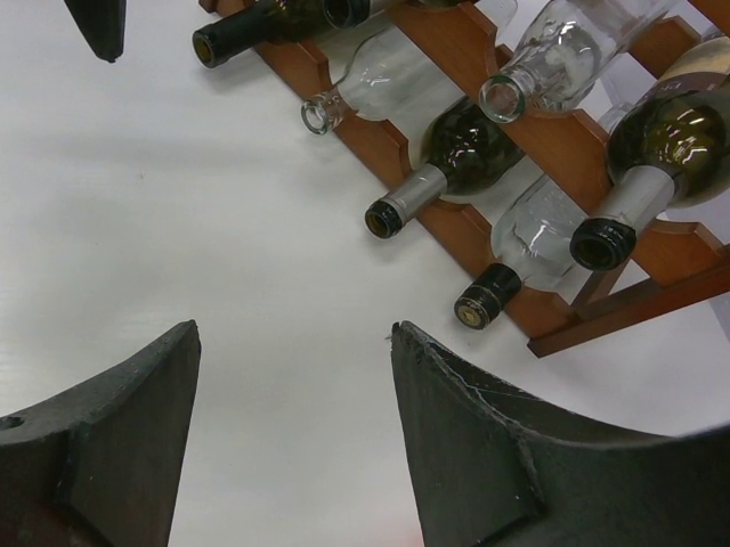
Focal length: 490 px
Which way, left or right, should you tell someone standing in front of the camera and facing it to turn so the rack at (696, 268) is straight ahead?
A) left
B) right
A)
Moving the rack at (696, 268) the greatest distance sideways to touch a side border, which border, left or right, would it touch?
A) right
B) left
B)
